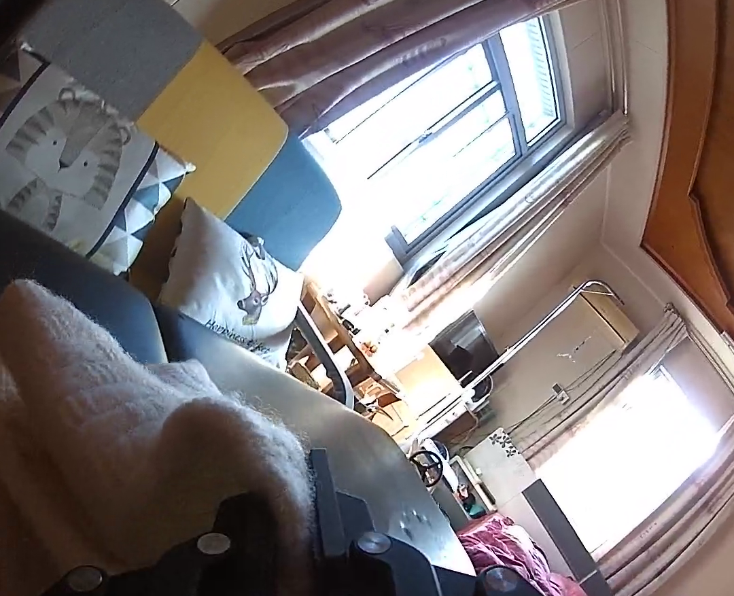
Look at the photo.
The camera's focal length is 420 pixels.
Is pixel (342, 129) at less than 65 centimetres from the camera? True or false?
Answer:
false
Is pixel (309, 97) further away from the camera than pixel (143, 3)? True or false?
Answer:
true
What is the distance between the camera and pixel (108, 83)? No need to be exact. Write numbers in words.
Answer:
seventy centimetres
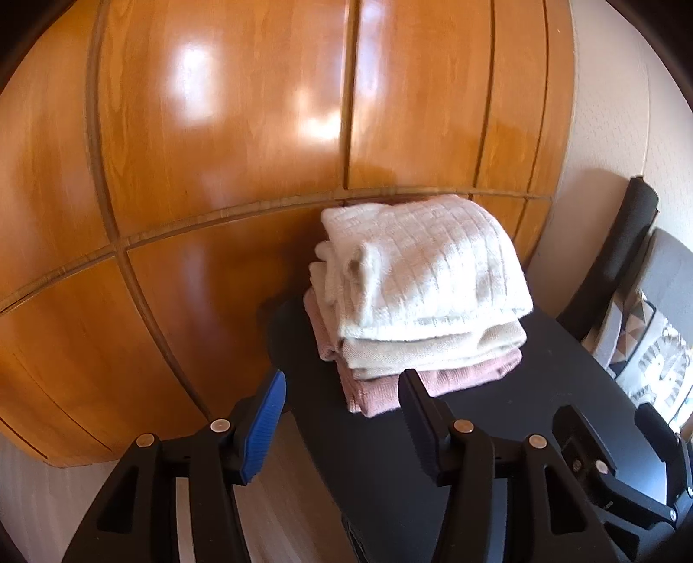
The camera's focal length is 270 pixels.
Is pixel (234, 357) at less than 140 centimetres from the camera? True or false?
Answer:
true
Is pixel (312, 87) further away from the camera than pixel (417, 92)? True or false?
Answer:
false
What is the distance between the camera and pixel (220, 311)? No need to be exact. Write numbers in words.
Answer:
fifty-eight centimetres
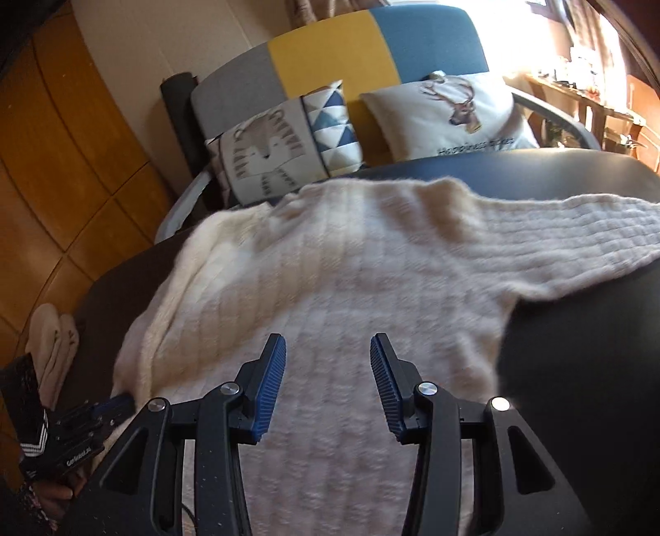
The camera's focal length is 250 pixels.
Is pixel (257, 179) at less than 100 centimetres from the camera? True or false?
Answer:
true
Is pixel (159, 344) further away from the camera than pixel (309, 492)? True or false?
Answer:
true
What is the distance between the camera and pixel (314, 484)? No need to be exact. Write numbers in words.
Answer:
twelve centimetres
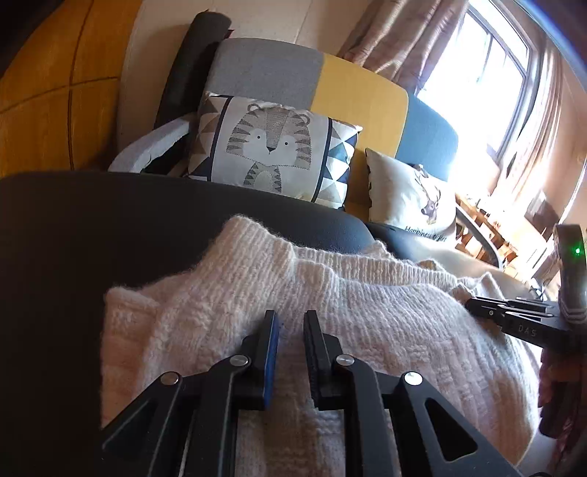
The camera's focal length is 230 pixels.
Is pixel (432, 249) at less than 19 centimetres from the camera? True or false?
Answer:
false
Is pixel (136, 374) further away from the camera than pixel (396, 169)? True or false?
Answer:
false
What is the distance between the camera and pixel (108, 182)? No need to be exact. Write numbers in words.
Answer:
twenty-two centimetres
